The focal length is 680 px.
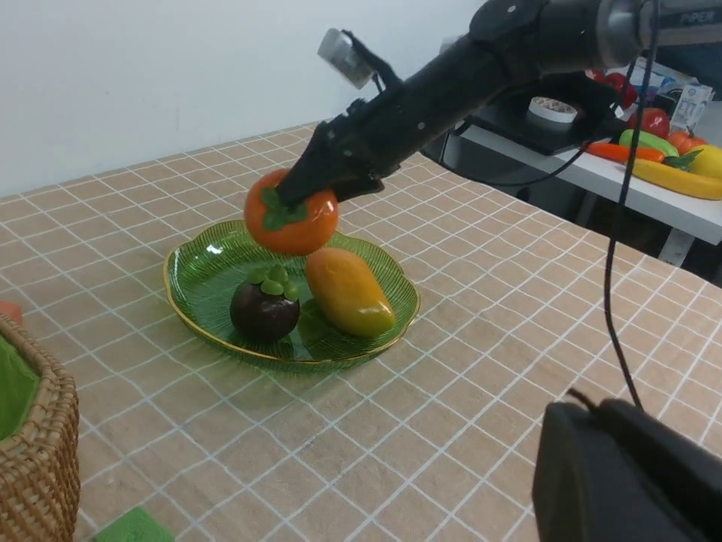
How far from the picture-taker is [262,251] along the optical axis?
0.74 m

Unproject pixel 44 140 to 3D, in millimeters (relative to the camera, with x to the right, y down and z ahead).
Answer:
(-374, -155, 790)

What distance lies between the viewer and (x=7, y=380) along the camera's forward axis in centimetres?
40.8

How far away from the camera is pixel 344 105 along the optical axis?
1.22 metres

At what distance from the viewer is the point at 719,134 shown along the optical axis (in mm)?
1580

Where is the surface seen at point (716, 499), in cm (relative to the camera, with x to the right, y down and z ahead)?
(4.3, 2.8, 8.5)

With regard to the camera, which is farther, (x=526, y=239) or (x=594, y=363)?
(x=526, y=239)

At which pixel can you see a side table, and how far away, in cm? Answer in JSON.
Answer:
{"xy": [702, 203], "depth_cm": 118.8}

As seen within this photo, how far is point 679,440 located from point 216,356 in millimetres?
540

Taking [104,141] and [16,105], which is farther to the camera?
[104,141]

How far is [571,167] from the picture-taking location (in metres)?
1.26

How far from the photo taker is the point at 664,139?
4.364 ft

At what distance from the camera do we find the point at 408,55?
1305mm

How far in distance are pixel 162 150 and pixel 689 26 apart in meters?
0.68

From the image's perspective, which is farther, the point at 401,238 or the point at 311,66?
the point at 311,66

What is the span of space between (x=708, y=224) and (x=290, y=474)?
90.3 cm

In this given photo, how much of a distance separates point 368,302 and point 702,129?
1279 millimetres

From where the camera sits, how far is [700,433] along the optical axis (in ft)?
2.11
